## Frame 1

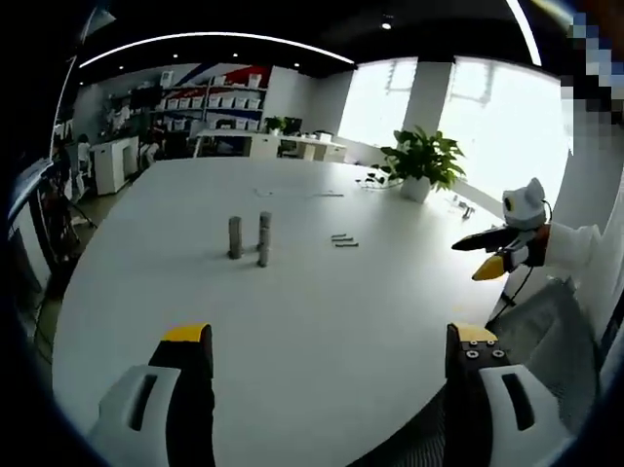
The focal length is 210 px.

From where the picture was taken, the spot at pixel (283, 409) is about 0.148 m away.
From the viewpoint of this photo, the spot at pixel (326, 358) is 0.222 m away.
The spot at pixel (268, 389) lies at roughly 0.165 m from the camera.
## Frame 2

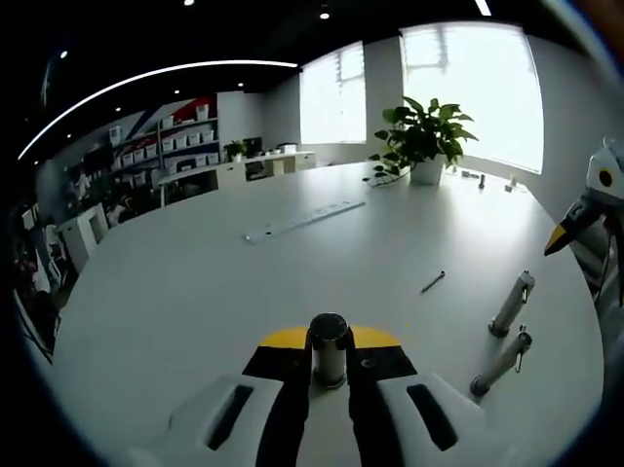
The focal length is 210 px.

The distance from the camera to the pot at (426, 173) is 0.698 m.
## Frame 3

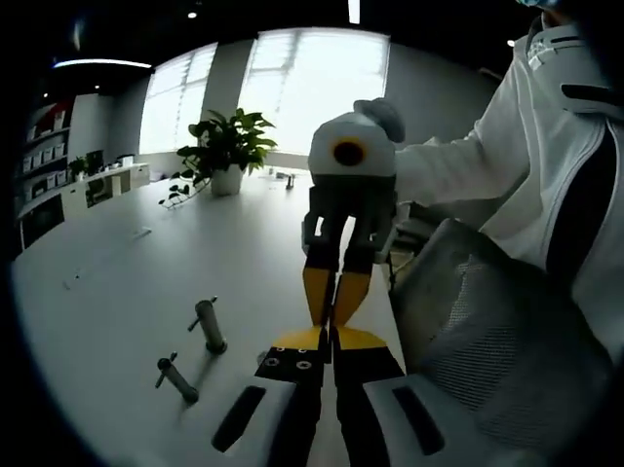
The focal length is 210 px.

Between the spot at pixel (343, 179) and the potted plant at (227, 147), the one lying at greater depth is the potted plant at (227, 147).
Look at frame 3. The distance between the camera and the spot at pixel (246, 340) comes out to 0.210 m.
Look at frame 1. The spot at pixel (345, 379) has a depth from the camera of 0.198 m.
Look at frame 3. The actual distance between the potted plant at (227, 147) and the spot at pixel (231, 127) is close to 0.097 m.
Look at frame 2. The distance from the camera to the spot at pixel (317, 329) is 0.103 m.
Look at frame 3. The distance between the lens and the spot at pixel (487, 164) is 0.222 m.
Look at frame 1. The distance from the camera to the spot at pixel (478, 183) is 1.899 m.
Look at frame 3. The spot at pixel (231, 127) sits 0.678 m from the camera.
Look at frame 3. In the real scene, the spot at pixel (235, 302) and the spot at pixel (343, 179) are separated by 0.223 m, point to point.
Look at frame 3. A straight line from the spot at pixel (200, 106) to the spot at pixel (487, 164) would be 3.409 m long.
